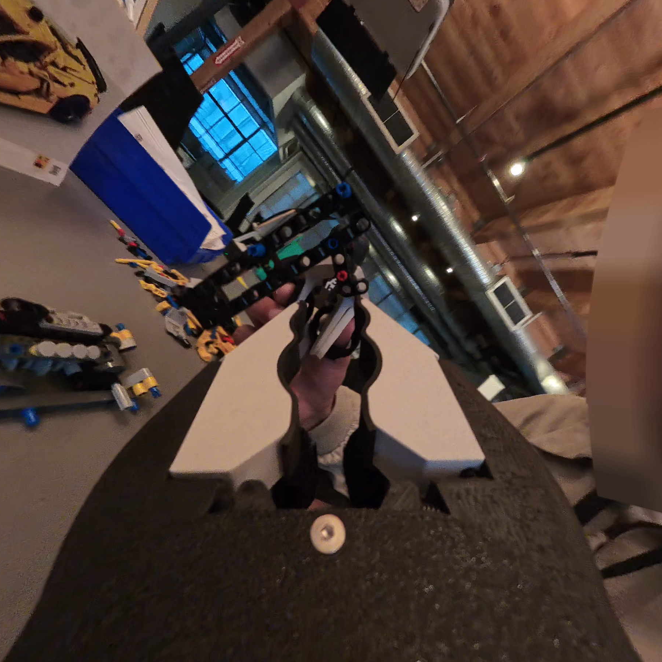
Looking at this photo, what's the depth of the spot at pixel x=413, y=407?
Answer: 78 mm
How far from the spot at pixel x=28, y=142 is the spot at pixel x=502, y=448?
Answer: 469 mm
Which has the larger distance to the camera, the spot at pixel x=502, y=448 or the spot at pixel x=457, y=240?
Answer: the spot at pixel x=457, y=240
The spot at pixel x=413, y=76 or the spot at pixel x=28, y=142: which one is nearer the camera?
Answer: the spot at pixel x=28, y=142
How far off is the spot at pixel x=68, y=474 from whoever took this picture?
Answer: 154 mm
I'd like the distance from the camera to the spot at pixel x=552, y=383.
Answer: 4109 mm
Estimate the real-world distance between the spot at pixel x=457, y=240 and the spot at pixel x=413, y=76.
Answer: 1992 mm
